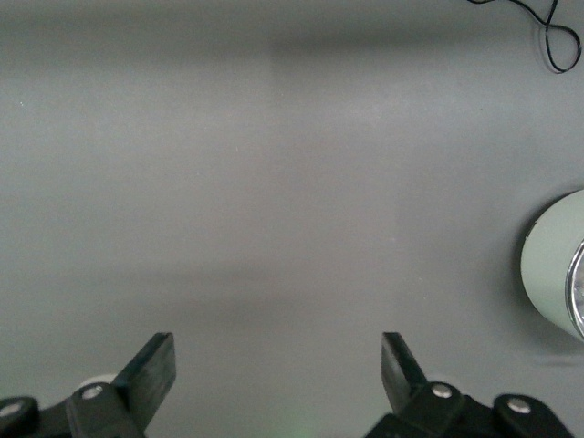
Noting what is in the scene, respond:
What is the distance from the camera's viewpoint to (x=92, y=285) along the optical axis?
2.167 ft

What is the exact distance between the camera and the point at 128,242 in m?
0.642

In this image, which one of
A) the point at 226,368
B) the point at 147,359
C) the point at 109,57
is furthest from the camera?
the point at 226,368

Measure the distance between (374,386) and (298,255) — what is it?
0.933 feet

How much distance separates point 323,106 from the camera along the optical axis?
580mm

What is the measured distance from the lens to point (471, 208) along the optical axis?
0.588m

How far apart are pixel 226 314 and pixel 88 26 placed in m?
0.550

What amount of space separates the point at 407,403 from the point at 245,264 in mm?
533

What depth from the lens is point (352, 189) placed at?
59.7 centimetres

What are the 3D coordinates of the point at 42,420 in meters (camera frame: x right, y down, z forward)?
(-0.074, 0.059, 0.103)

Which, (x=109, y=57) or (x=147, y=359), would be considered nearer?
(x=147, y=359)

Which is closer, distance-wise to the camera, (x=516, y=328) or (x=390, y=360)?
(x=390, y=360)

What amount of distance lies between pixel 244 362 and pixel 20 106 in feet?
2.004

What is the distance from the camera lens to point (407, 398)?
0.379 feet

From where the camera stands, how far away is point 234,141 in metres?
0.599

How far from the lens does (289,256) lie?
0.624 metres

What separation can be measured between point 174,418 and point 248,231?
411 millimetres

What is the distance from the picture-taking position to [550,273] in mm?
503

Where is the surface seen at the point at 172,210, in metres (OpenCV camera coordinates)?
(-0.216, -0.018, 0.626)

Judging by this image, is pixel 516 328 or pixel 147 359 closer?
pixel 147 359

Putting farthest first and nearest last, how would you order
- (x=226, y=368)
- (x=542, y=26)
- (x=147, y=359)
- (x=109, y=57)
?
(x=226, y=368)
(x=109, y=57)
(x=542, y=26)
(x=147, y=359)

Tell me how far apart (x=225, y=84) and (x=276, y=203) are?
8.47 inches

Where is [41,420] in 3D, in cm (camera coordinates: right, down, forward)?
(-7.4, 5.9, 10.3)
